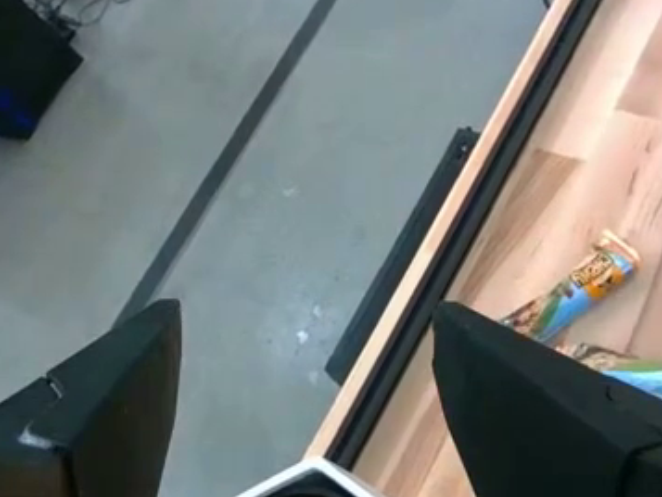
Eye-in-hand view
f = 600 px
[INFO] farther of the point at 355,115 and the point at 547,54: the point at 355,115
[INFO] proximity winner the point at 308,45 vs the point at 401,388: the point at 401,388
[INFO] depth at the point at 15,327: 1.9 meters
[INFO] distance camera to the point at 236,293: 1.7 meters
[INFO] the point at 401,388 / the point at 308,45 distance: 1.6 meters
